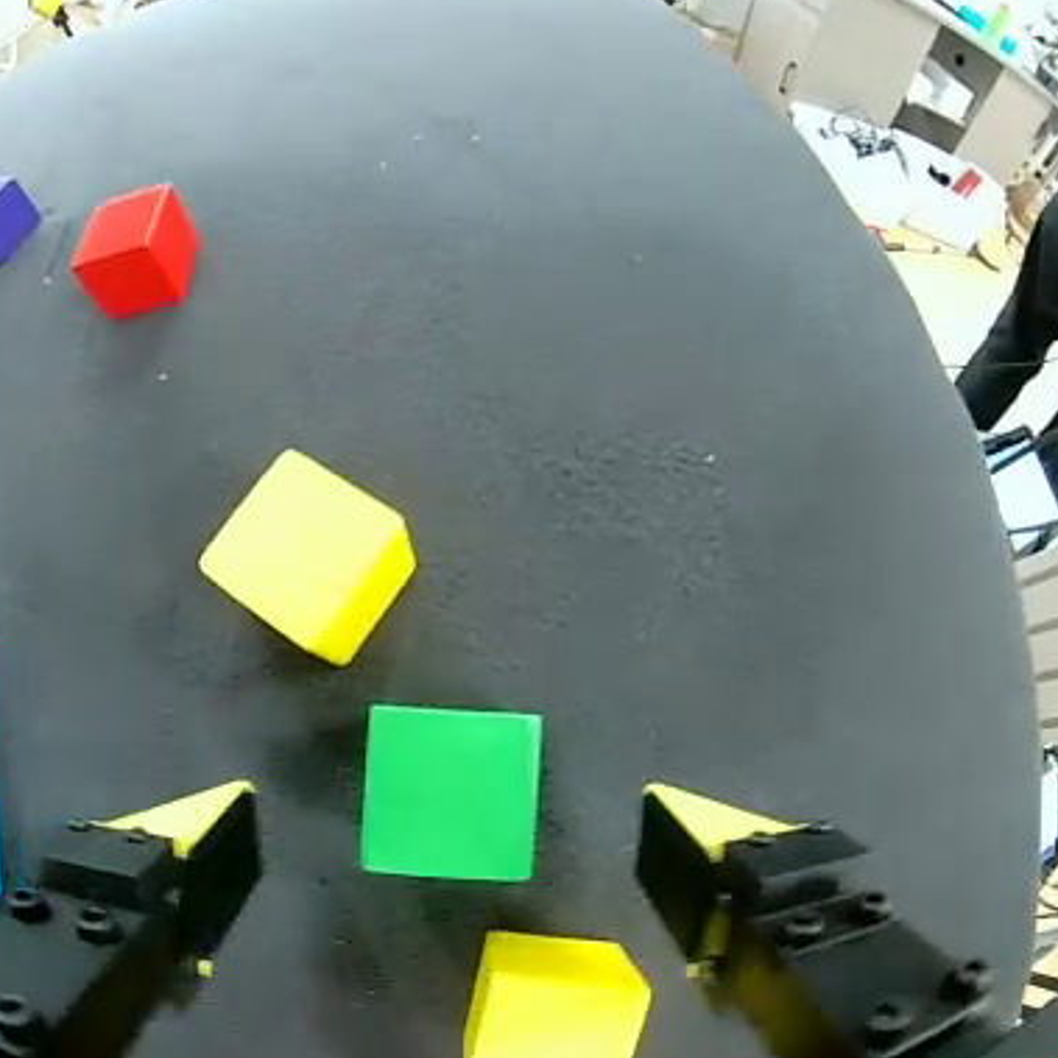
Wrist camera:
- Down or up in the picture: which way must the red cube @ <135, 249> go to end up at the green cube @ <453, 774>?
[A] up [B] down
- [B]
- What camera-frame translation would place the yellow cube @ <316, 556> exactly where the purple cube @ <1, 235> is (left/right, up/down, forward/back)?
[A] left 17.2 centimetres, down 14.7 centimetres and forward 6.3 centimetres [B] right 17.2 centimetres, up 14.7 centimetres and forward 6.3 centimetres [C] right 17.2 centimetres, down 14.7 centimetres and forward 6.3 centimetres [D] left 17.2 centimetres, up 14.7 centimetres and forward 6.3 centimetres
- [D]
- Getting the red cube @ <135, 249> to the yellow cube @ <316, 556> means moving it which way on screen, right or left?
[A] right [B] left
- [A]
